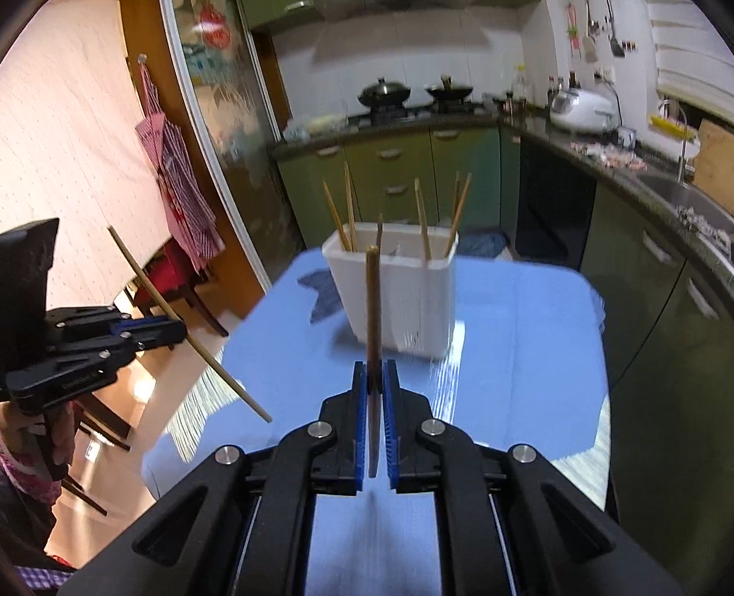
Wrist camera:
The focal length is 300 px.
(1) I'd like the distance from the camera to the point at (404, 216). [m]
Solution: about 1.75 meters
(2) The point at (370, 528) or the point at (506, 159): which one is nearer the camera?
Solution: the point at (370, 528)
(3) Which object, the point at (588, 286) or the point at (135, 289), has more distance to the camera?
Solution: the point at (135, 289)
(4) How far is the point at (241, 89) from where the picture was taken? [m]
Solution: about 1.18 meters
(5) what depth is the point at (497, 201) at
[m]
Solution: about 1.63 meters
